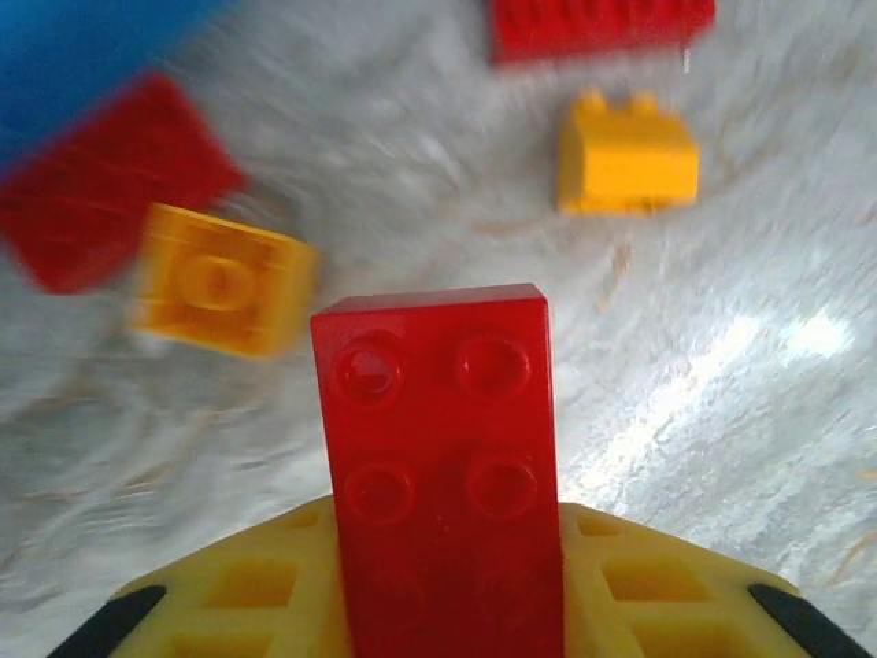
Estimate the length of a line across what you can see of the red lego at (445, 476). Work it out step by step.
True span: about 2.8 cm
Endpoints: (333, 483), (553, 470)
Apparent span = sqrt((553 - 333)^2 + (483 - 470)^2) = 220 px
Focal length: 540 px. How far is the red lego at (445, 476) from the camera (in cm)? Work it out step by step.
Distance from the camera = focal length * true span / apparent span = 540 * 2.8 / 220 = 6.9 cm
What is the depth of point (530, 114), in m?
0.172
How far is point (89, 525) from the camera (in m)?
0.177
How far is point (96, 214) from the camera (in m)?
0.150
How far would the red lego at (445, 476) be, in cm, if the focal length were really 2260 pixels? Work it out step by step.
Distance from the camera = focal length * true span / apparent span = 2260 * 2.8 / 220 = 28.8 cm
